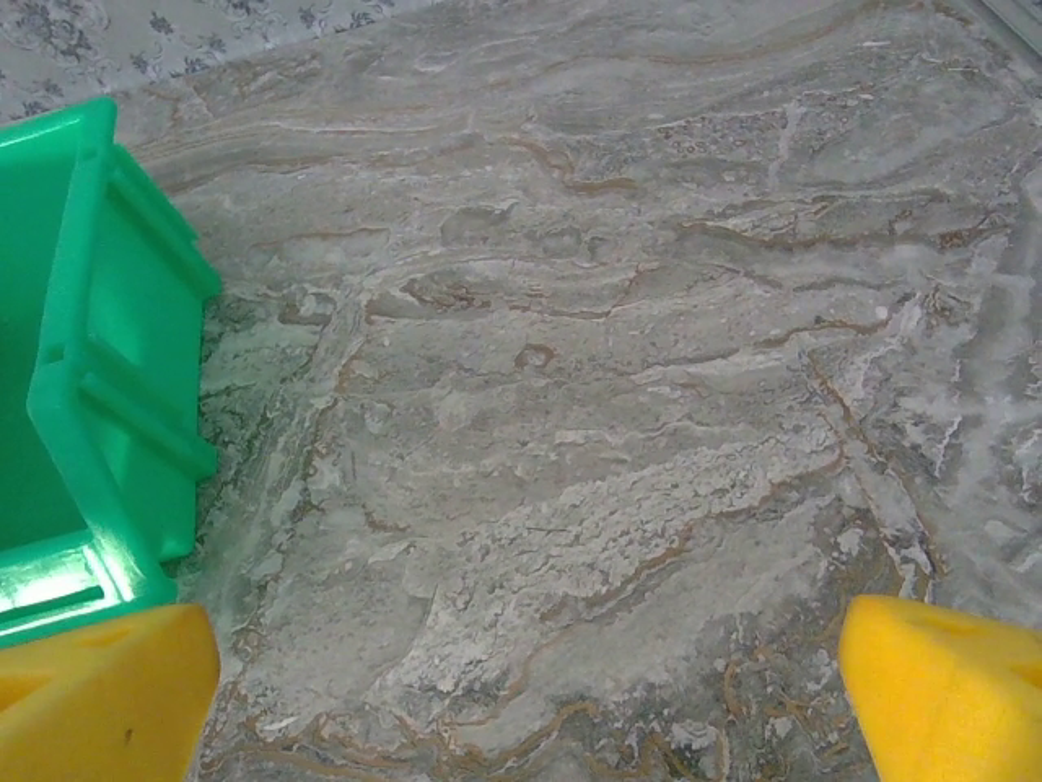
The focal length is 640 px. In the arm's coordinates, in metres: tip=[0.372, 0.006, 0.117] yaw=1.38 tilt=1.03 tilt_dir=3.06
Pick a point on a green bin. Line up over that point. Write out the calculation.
Green bin: pixel (106, 284)
Going straight down, the gripper lands at: (595, 713)
Gap right in the image ≈ -0.146 m
Gap up in the image ≈ 0.125 m
Image right, in the arm's axes = (cos(yaw), sin(yaw)) = (cos(1.38), sin(1.38)) = (0.190, 0.982)
Image up, in the arm's axes = (-sin(yaw), cos(yaw)) = (-0.982, 0.190)
Move = gap right × image right + gap up × image up = -0.146 × (0.190, 0.982) + 0.125 × (-0.982, 0.190) = (-0.150, -0.120) m
Goal = tip + move = (0.372, 0.006) + (-0.150, -0.120) = (0.222, -0.114) m
Distance to move = √((-0.150)² + (-0.120)²) = 0.192 m
Lined up before the move (within 0.02 m)? 0.192 ≥ 0.02, so no
